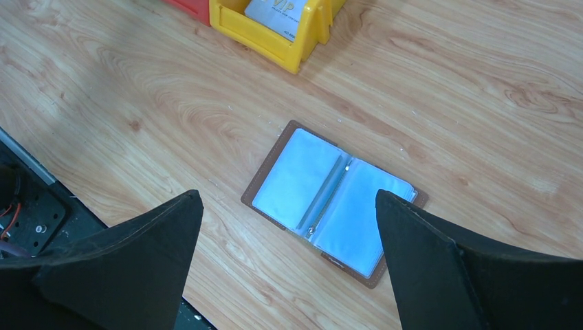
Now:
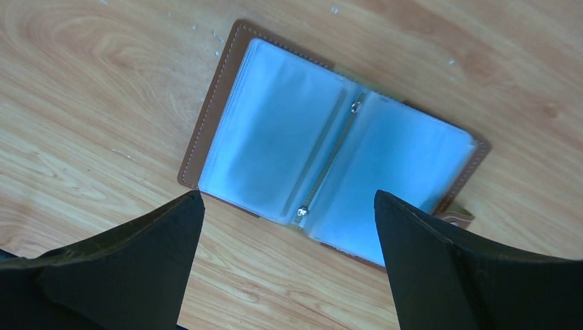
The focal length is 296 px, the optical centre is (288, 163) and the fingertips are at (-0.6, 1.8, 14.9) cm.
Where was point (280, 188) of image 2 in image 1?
[299, 210]
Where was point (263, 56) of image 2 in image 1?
[301, 136]
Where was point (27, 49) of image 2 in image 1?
[188, 126]
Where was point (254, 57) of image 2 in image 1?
[296, 136]
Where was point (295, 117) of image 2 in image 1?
[313, 168]
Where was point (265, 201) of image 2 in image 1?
[290, 217]
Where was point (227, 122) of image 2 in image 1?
[276, 168]
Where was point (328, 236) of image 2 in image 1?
[326, 247]
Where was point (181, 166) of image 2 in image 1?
[244, 193]
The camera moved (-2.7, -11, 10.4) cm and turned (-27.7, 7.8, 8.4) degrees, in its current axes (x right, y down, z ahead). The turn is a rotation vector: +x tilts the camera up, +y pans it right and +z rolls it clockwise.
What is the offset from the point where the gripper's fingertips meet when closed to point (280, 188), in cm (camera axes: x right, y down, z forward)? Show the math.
Match in image 1: (299, 210)
Lens distortion: small
With the camera's turn undone = (299, 210) rotated by (27.7, -7.8, -8.4) degrees = (254, 64)
Disparity in y = 64 - 188 = -124 px
Pixels from centre = 64 - 163 = -99 px
Depth = (focal length * move down - pixels from centre * move ahead) / disparity = (296 * (-11) - (-99) * 10.4) / (-124) = (-3256 - (-1029.6)) / (-124) = -2226.4 / (-124) = 18.0 cm
Right of the camera = (x - centre x) * depth / focal length = (280 - 288) * 18.0 / 296 = -0.5 cm
Down from the camera = (y - centre y) * depth / focal length = (188 - 163) * 18.0 / 296 = 1.5 cm
From the fingertips = (right, down, depth) - fingertips = (-0.5, 1.5, 18.0) - (-0.6, 1.8, 14.9) = (0.1, -0.3, 3.1) cm
Between the fingers? no
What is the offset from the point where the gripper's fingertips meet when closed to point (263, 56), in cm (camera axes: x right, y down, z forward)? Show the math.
Match in image 1: (301, 136)
Lens distortion: small
With the camera's turn undone = (301, 136) rotated by (27.7, -7.8, -8.4) degrees = (242, -28)
Disparity in y = -28 - 56 = -84 px
Pixels from centre = -28 - 163 = -191 px
Depth = (focal length * move down - pixels from centre * move ahead) / disparity = (296 * (-11) - (-191) * 10.4) / (-84) = (-3256 - (-1986.4)) / (-84) = -1269.6 / (-84) = 15.1 cm
Right of the camera = (x - centre x) * depth / focal length = (263 - 288) * 15.1 / 296 = -1.3 cm
Down from the camera = (y - centre y) * depth / focal length = (56 - 163) * 15.1 / 296 = -5.5 cm
From the fingertips = (right, down, depth) - fingertips = (-1.3, -5.5, 15.1) - (-0.6, 1.8, 14.9) = (-0.7, -7.3, 0.2) cm
Between the fingers? no
